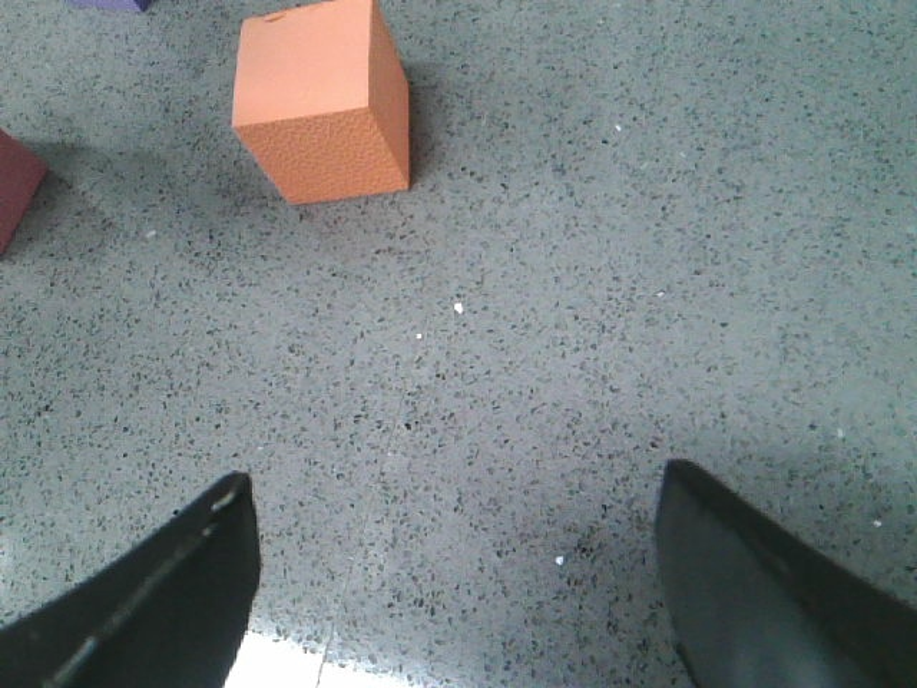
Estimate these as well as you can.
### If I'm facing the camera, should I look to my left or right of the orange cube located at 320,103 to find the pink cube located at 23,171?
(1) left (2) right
2

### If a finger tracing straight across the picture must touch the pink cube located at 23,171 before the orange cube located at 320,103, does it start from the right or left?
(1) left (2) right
1

